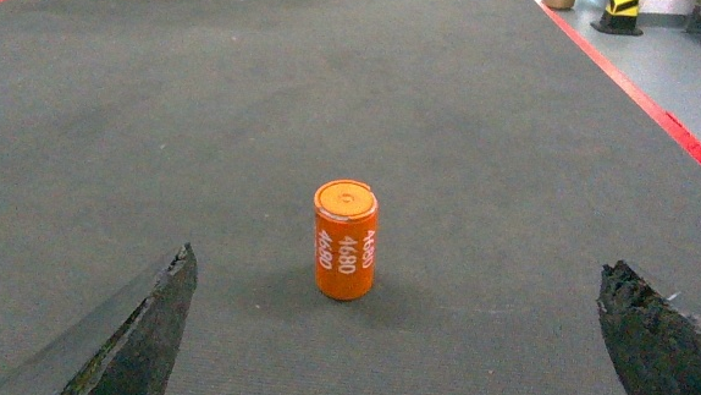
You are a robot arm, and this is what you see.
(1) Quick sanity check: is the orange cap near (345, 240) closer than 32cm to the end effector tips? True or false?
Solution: true
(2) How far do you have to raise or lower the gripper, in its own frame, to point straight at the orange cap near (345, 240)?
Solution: down: 15.5cm
